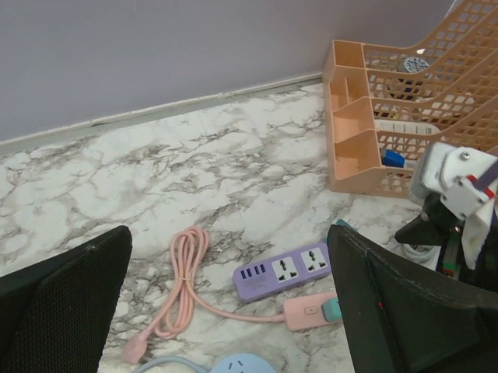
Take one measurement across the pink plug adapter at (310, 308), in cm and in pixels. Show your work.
True span: about 4.3 cm
Endpoints: (308, 296), (314, 326)
Span in the image = sqrt((314 - 308)^2 + (326 - 296)^2) = 31 px
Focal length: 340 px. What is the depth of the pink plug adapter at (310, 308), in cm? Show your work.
Depth = focal length * true span / span in the image = 340 * 4.3 / 31 = 47.2 cm
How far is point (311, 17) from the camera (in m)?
0.658
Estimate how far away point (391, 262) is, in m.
0.099
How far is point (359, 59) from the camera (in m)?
0.711
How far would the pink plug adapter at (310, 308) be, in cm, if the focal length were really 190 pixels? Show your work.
Depth = focal length * true span / span in the image = 190 * 4.3 / 31 = 26.4 cm
